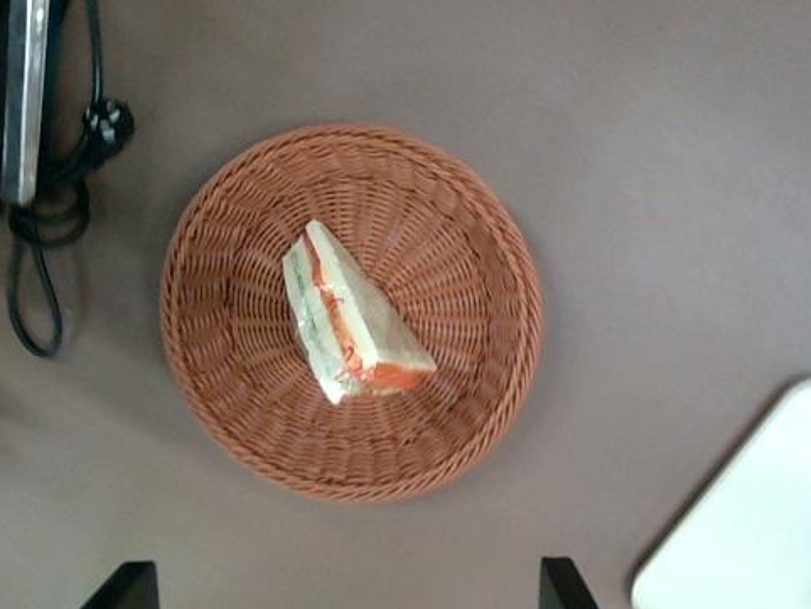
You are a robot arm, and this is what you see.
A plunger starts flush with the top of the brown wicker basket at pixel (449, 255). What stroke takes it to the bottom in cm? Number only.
4
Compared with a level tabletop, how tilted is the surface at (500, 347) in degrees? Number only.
61
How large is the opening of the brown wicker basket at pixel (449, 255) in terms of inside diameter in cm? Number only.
27
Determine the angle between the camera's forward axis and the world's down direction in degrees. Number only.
12
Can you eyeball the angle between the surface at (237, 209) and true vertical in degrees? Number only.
31
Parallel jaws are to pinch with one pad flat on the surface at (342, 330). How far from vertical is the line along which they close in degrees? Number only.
44
